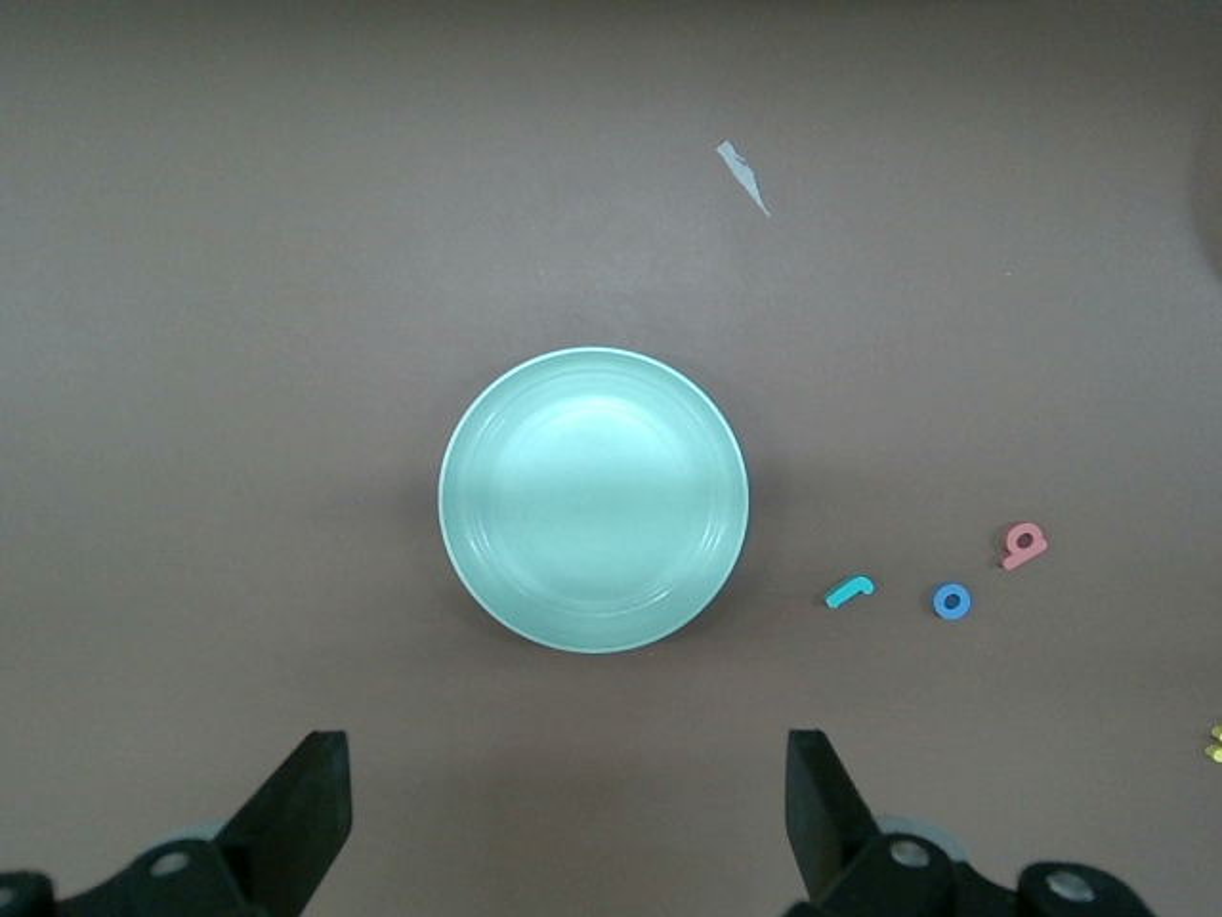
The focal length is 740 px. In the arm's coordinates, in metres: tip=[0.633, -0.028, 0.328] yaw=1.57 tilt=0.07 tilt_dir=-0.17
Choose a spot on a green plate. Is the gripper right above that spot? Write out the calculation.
Green plate: pixel (592, 495)
Going straight down, the gripper lands at: (607, 483)
Gap right in the picture ≈ -0.009 m
Gap up in the picture ≈ -0.008 m
Picture right, in the arm's axes = (cos(yaw), sin(yaw)) = (cos(1.57), sin(1.57)) = (0.001, 1.000)
Picture up, in the arm's axes = (-sin(yaw), cos(yaw)) = (-1.000, 0.001)
Move = gap right · picture right + gap up · picture up = -0.009 · (0.001, 1.000) + (-0.008) · (-1.000, 0.001) = (0.008, -0.009) m
Goal = tip + move = (0.633, -0.028) + (0.008, -0.009) = (0.641, -0.037) m
Distance to move = √(0.008² + (-0.009)²) = 0.012 m
Lined up (within 0.02 m)? 0.012 < 0.02, so yes
